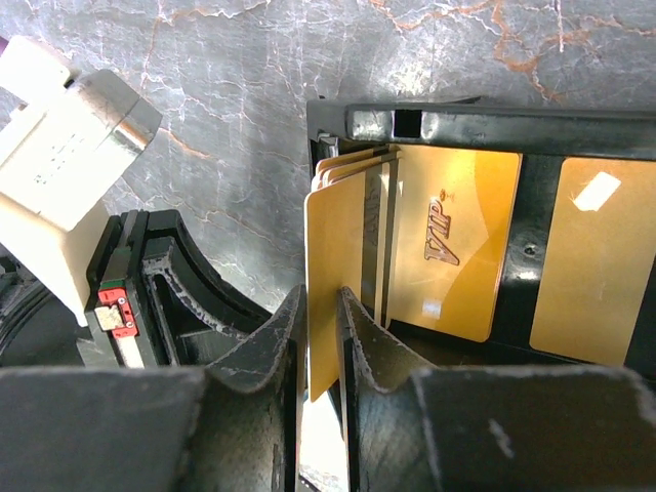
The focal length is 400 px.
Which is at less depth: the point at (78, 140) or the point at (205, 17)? point at (78, 140)
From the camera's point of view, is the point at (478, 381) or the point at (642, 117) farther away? point at (642, 117)
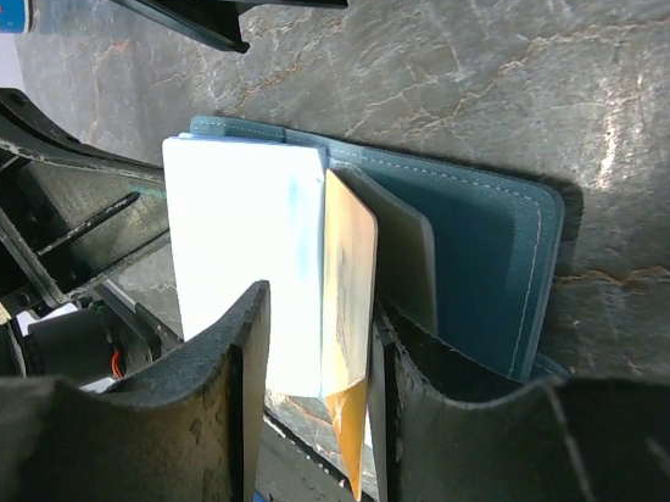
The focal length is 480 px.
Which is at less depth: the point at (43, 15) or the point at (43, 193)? point at (43, 193)
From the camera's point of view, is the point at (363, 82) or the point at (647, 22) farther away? point at (363, 82)
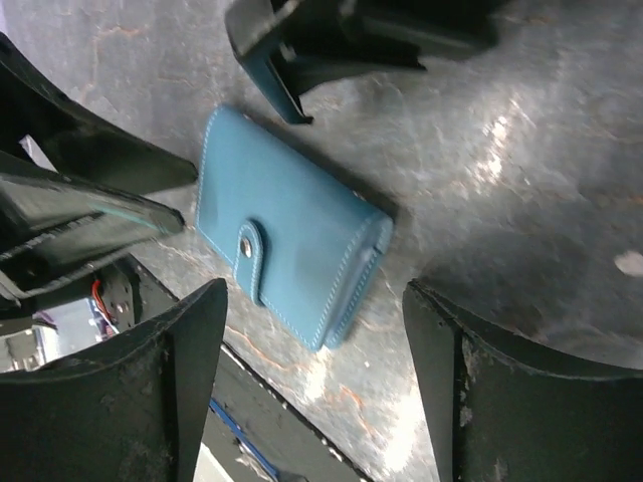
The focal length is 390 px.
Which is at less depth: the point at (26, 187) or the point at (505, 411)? point at (505, 411)
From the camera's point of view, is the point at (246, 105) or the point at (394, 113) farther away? point at (246, 105)
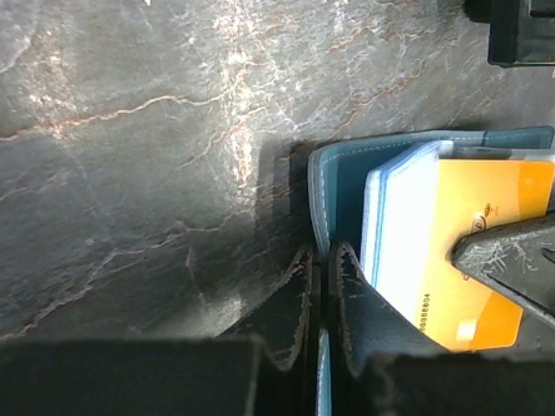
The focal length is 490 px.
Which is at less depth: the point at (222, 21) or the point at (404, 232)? point at (222, 21)
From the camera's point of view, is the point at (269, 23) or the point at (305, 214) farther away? point at (305, 214)
